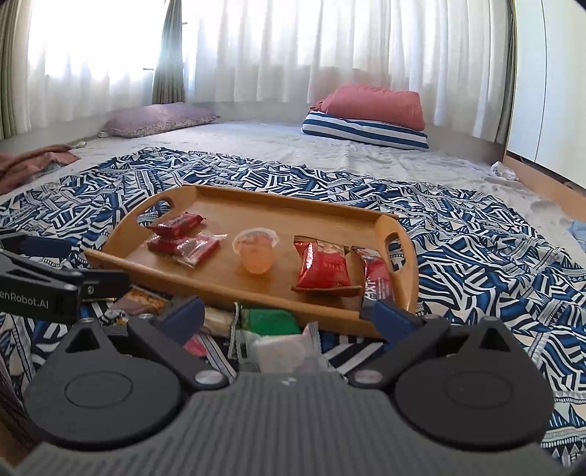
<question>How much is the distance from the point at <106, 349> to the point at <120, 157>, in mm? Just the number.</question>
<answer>823</answer>
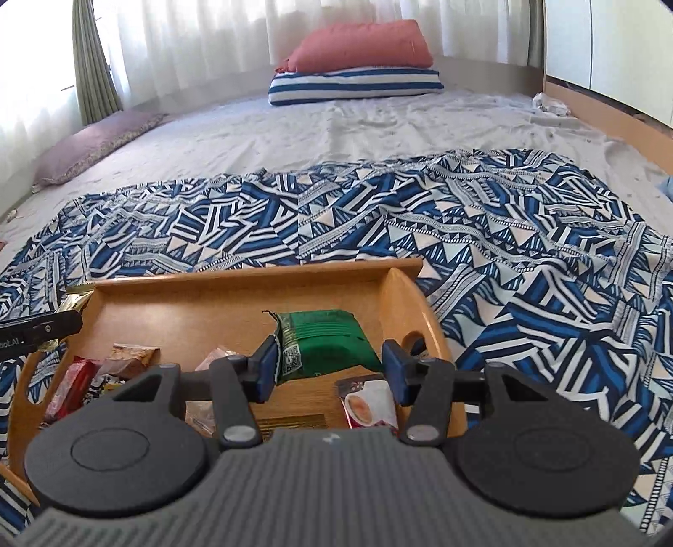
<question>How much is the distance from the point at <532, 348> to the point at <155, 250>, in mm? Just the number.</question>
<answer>432</answer>
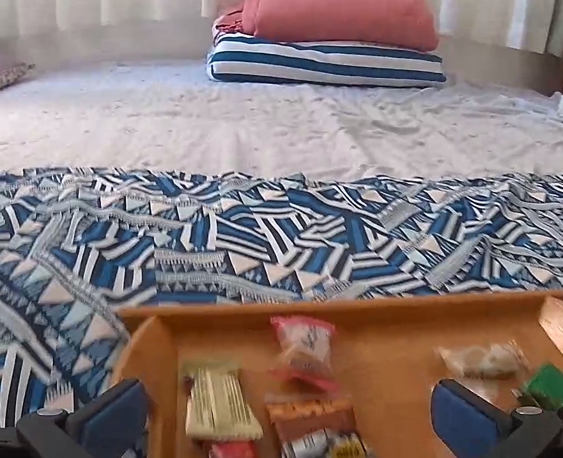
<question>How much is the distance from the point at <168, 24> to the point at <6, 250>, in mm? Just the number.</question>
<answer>1235</answer>
